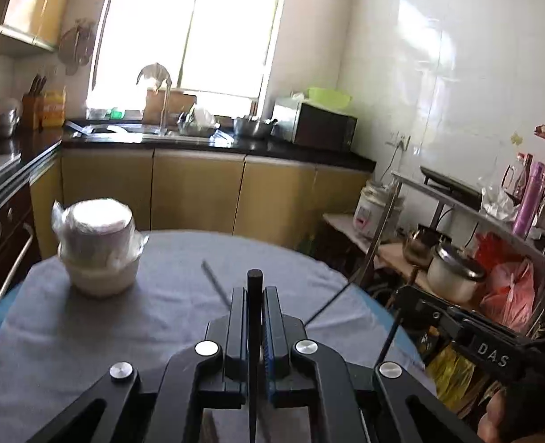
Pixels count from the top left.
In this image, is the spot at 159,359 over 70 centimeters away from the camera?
no
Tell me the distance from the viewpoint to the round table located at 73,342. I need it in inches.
12.9 inches
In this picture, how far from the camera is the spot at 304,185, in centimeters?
145.3 centimeters
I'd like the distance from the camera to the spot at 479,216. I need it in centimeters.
62.6 centimeters
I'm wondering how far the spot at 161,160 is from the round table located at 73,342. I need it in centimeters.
90.1 centimeters
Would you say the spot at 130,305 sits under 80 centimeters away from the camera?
yes
